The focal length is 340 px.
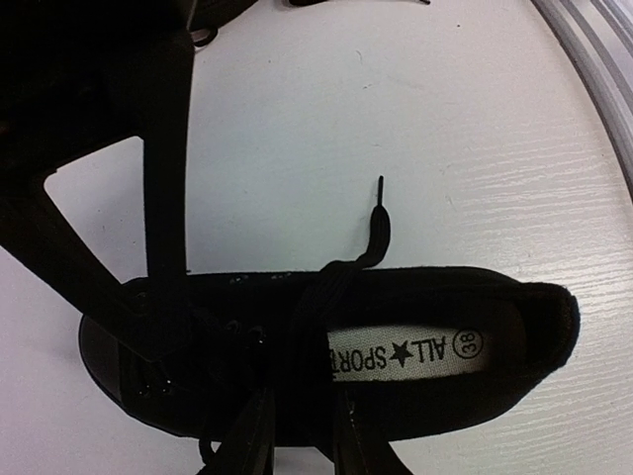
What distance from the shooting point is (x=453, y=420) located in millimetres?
100

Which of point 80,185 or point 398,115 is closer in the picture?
point 398,115

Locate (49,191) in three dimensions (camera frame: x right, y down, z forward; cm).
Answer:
(-31.4, -4.8, 32.4)

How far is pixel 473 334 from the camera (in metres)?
0.120

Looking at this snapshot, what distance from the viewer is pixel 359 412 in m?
0.077

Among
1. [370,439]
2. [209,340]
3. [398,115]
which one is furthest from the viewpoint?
[398,115]

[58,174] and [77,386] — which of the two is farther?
[58,174]

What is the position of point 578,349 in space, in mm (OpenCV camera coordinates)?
(126, 55, 116)

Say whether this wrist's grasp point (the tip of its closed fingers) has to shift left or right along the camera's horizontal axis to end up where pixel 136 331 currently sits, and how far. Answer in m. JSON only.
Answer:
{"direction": "left", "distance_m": 0.046}

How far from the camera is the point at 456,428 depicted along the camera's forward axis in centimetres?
10.2

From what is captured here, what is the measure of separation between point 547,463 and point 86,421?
0.998 feet

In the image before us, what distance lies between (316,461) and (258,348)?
0.075m

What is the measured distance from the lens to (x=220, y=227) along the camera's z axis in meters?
0.207

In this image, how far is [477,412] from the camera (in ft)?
0.320

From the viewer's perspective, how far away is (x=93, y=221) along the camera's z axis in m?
0.264

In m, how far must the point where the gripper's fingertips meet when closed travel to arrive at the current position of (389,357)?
0.050

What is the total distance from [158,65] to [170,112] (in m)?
0.011

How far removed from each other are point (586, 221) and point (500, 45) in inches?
5.20

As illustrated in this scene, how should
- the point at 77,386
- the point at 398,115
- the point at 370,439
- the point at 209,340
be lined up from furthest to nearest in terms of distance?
the point at 77,386 > the point at 398,115 > the point at 209,340 > the point at 370,439

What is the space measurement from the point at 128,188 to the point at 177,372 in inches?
7.27

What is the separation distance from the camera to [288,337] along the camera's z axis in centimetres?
12.1

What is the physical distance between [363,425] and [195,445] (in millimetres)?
146

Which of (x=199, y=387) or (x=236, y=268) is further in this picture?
(x=236, y=268)

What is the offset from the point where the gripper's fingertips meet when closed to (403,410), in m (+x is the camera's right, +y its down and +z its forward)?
(0.033, 0.011, 0.010)

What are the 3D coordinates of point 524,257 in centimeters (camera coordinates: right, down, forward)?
(10.5, 1.3, 14.0)

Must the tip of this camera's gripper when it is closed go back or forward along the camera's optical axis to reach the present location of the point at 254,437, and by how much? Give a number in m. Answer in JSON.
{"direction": "back", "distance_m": 0.027}

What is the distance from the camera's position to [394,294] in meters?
0.118
